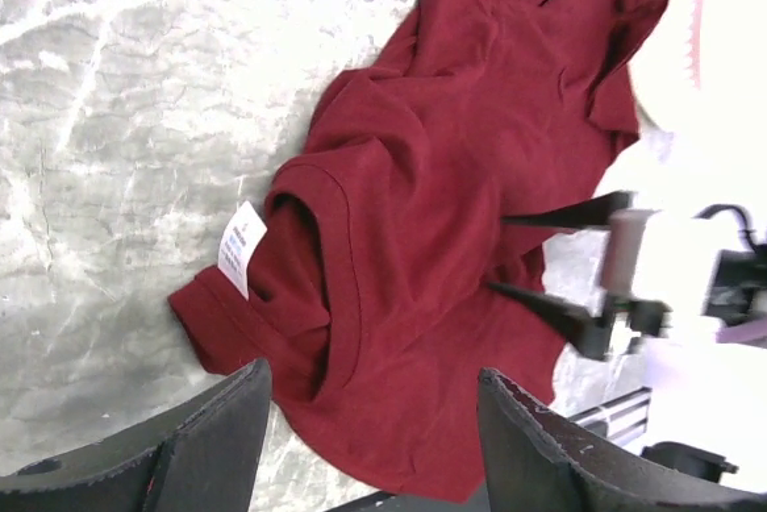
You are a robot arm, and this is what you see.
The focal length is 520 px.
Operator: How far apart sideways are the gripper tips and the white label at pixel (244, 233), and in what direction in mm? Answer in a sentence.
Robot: I'd say 56 mm to the left.
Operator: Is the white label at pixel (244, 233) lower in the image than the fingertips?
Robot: No.
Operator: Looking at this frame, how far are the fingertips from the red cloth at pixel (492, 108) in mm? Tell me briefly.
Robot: Approximately 282 mm.
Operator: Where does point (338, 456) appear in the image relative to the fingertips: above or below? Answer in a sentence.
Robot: Point (338, 456) appears below the fingertips in the image.
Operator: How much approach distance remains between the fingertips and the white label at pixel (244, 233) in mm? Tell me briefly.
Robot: Approx. 77 mm.
